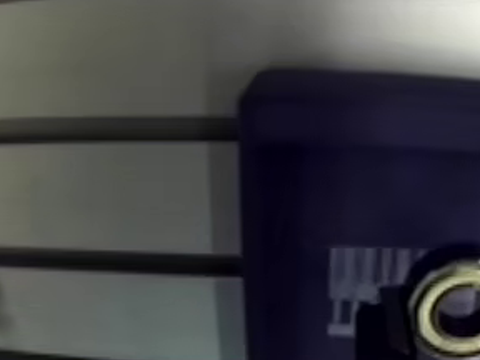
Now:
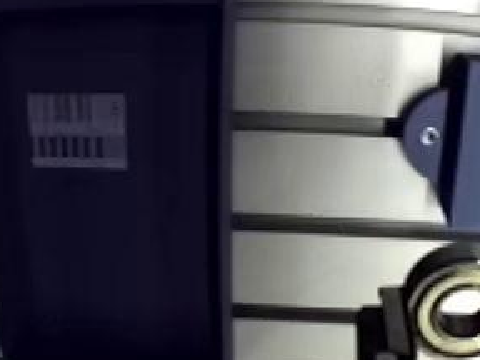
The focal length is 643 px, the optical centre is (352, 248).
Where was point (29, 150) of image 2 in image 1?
[325, 316]
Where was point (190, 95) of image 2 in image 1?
out of view
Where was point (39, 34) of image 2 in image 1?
[359, 163]
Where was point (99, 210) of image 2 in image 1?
out of view
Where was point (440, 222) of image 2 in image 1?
out of view
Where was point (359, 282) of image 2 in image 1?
out of view
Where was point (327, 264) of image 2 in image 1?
out of view
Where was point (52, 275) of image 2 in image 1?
out of view
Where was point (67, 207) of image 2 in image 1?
out of view
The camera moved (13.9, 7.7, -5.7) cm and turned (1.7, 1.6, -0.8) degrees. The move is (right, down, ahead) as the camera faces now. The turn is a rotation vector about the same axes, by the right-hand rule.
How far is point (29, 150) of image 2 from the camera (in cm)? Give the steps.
In image 1: (325, 316)
Lens distortion: too large to triangulate
Depth: about 27.7 cm
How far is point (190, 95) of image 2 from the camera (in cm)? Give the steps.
In image 1: out of view, so can't triangulate
Depth: about 26.9 cm
